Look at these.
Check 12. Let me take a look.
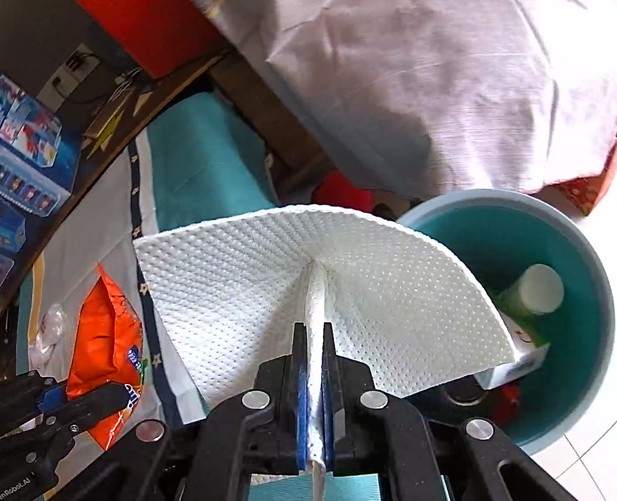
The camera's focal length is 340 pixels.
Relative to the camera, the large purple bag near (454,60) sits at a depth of 289 mm.
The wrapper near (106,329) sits 143 mm from the camera.
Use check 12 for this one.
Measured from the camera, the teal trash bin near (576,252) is 222 mm away.
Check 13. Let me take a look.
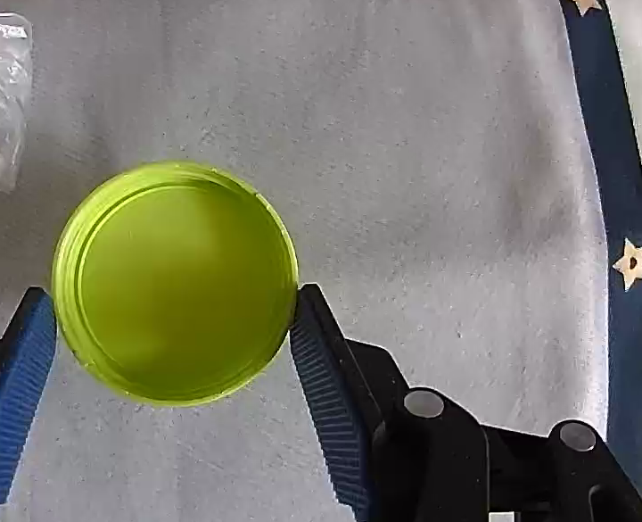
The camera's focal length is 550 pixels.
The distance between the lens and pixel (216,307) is 124 mm.
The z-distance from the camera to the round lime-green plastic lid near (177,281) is 123 mm.
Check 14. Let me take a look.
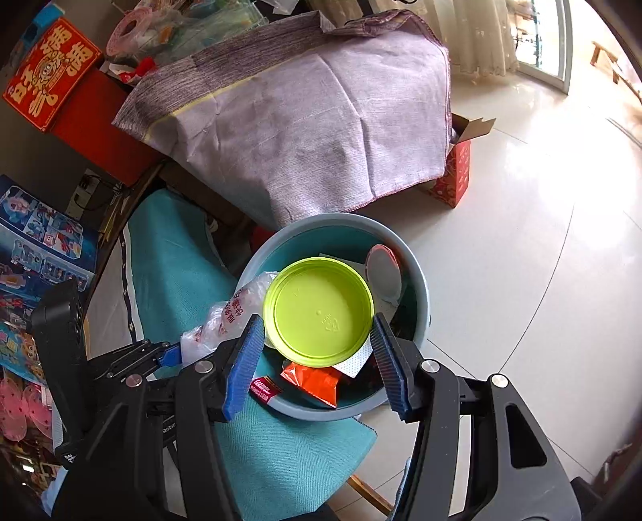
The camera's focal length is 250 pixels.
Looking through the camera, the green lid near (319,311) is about 128 mm away.
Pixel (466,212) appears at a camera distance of 629 mm.
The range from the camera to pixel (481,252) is 572 mm.
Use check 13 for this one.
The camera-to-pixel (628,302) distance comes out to 162 mm.
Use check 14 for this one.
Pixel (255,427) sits 202 mm from the camera.
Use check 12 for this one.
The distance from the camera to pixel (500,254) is 319 mm.
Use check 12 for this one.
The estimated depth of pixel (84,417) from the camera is 132 mm.
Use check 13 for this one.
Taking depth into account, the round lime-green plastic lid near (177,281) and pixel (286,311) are 26 mm apart.
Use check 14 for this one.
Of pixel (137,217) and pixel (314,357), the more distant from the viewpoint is pixel (137,217).
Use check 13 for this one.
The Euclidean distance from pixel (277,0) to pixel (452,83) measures 61 mm.
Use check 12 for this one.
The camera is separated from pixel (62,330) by 392 mm.
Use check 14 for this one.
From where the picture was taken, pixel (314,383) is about 231 mm away.
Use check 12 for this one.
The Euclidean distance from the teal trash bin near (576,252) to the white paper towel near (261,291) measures 262 mm.
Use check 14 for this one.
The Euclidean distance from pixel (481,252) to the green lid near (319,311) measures 634 mm.
